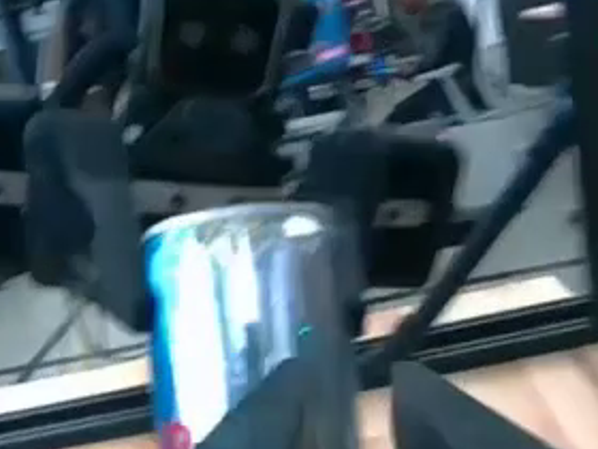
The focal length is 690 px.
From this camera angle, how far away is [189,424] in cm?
15.5

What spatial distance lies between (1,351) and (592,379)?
3254 mm

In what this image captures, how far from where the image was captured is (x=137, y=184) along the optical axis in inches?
9.27

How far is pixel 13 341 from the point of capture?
11.227ft

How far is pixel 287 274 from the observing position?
154 mm

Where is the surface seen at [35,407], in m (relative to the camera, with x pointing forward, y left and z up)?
(0.777, 0.304, -0.210)

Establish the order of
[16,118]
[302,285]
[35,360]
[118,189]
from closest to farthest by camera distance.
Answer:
[302,285] < [118,189] < [16,118] < [35,360]

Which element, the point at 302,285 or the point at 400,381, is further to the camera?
the point at 302,285

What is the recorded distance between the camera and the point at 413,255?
268 millimetres

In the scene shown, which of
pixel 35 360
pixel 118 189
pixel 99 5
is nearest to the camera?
pixel 118 189

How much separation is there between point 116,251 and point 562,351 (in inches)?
23.07

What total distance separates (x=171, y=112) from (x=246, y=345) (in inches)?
4.64

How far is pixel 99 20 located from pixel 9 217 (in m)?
0.10

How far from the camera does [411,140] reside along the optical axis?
261 millimetres

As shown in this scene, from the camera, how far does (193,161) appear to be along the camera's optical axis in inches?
9.48

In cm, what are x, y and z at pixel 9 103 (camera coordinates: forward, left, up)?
(22.5, 9.4, 3.9)

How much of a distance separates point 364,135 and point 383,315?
579mm

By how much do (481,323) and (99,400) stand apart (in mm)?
423

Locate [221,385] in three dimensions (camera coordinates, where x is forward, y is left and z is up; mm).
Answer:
(152, 17, -36)

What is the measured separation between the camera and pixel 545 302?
0.73m

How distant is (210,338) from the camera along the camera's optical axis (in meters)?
0.15

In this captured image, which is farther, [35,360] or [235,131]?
[35,360]

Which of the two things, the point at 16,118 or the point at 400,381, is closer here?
the point at 400,381
